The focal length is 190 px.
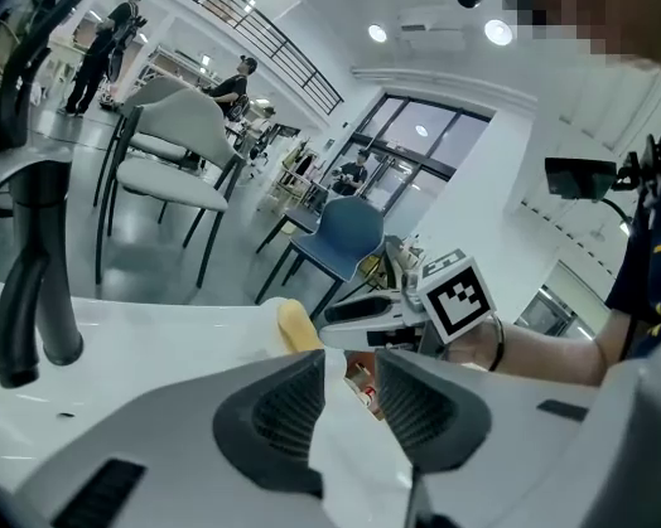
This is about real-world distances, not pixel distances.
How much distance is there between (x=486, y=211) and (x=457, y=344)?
3.588m

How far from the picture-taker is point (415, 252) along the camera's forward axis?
8.896ft

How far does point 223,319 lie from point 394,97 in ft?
21.552

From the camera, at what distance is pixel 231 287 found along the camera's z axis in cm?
101.6

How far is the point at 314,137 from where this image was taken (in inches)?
209.16

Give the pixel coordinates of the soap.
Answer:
(295,323)

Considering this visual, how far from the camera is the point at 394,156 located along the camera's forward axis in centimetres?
403.9

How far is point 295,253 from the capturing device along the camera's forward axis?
198.8 centimetres

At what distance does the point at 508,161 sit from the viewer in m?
2.286

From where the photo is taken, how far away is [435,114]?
351.3 centimetres

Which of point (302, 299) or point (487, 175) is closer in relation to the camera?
point (302, 299)

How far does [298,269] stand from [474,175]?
348.4 centimetres

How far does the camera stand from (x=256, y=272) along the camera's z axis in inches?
51.09

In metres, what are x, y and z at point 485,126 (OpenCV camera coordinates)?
(3.337, -3.074, 2.815)

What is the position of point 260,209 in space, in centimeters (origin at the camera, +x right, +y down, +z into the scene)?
(-99.2, -75.3, 258.0)

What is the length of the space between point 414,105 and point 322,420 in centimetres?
616.4

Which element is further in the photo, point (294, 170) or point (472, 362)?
point (294, 170)

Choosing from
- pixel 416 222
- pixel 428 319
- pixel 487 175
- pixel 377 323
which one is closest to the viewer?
pixel 428 319
